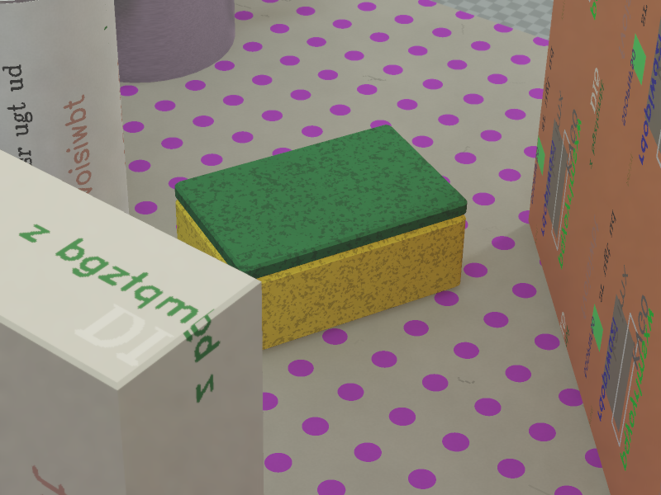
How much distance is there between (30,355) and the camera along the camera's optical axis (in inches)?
11.25

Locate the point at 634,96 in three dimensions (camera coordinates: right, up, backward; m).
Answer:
(0.087, 0.043, -0.462)

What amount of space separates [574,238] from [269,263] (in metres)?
0.10

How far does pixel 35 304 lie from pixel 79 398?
2.0 cm

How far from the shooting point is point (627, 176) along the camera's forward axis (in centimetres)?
47.3

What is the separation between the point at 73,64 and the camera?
1.763 ft

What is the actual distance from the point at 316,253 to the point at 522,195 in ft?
0.41

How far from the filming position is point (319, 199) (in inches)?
22.25

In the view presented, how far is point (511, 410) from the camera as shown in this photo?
53.8 cm

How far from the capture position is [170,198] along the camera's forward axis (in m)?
0.63

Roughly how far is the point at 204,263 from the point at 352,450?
0.23 meters

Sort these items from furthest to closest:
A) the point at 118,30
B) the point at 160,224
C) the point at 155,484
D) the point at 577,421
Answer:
the point at 118,30
the point at 160,224
the point at 577,421
the point at 155,484

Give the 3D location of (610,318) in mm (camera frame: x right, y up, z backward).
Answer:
(87, -22, -499)

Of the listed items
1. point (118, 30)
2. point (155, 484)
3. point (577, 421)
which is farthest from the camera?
point (118, 30)

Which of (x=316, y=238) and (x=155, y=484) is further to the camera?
(x=316, y=238)

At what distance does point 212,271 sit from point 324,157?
29.1 centimetres

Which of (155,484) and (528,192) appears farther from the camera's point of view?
(528,192)

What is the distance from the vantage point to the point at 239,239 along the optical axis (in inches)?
21.47

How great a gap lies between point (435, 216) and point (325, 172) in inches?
1.76

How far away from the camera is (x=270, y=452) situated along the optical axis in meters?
0.52

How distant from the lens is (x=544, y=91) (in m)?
0.59

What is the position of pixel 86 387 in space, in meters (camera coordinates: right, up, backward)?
(-0.042, -0.024, -0.279)

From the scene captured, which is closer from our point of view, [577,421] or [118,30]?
[577,421]
